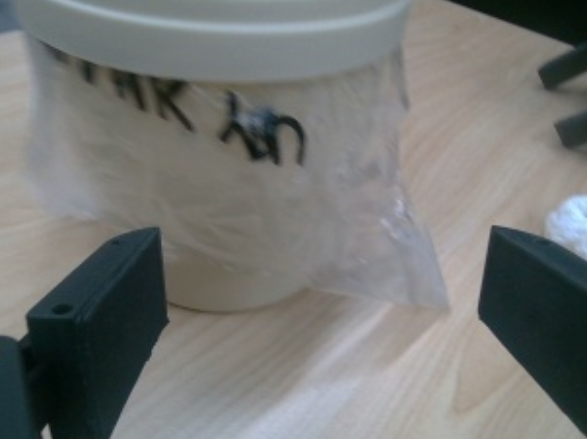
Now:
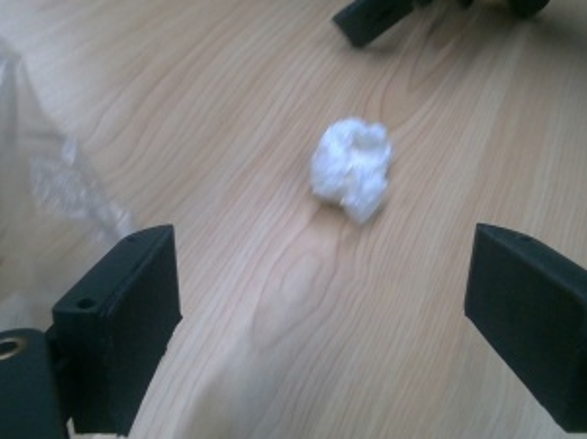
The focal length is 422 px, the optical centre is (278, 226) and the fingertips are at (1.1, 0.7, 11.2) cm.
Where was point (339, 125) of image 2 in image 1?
[576, 198]
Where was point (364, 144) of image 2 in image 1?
out of view
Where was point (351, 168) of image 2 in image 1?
[586, 227]
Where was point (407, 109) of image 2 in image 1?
out of view
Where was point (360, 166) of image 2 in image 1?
out of view
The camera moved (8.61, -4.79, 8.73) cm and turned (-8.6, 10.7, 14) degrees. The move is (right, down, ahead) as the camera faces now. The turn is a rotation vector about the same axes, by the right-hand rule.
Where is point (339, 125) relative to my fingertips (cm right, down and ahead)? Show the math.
In image 1: (576, 198)
Lens distortion: small
With the camera's turn undone = (576, 198) rotated by (8.6, -10.7, -14) degrees = (457, 82)
Disparity in x = 457 - 339 = 118 px
Pixels from centre = 457 - 278 = 179 px
Depth = (focal length * move right - pixels from centre * move ahead) / disparity = (422 * 8.61 - 179 * 8.73) / 118 = (3633.42 - 1562.67) / 118 = 2070.75 / 118 = 17.5 cm
Right of the camera = (x - centre x) * depth / focal length = (339 - 278) * 17.5 / 422 = 2.5 cm
Down from the camera = (y - centre y) * depth / focal length = (125 - 226) * 17.5 / 422 = -4.2 cm
Offset = (right, down, depth) - fingertips = (2.5, -4.2, 17.5) - (1.1, 0.7, 11.2) = (1.4, -4.9, 6.3) cm
Would closing now pinch that exact spot? no
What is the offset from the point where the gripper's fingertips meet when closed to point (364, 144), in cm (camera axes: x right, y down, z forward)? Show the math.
In image 1: out of view, so can't triangulate
Estimated depth ≈ 16.7 cm
Right of the camera = (x - centre x) * depth / focal length = (364 - 278) * 16.7 / 422 = 3.4 cm
Down from the camera = (y - centre y) * depth / focal length = (144 - 226) * 16.7 / 422 = -3.2 cm
Offset = (right, down, depth) - fingertips = (3.4, -3.2, 16.7) - (1.1, 0.7, 11.2) = (2.3, -3.9, 5.5) cm
Would closing now pinch that exact spot? no
